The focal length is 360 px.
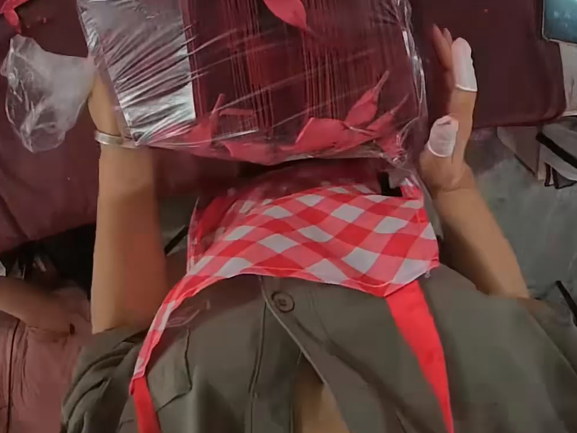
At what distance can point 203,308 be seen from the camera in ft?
0.628

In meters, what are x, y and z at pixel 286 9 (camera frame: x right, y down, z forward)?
(-0.003, -0.138, 0.209)

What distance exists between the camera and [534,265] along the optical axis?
1619 millimetres

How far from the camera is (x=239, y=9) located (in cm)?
20.8

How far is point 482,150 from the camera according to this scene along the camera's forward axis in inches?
49.29

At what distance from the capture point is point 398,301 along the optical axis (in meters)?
0.174

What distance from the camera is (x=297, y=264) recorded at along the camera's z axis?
0.180m

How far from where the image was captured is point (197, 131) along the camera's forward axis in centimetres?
25.9

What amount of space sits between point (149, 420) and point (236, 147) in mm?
205

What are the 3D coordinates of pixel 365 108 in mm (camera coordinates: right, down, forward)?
(58, -82, 259)

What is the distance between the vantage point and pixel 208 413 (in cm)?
15.0

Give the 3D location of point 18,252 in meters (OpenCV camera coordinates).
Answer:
(-0.742, 0.085, 0.773)

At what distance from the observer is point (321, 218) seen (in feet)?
0.795
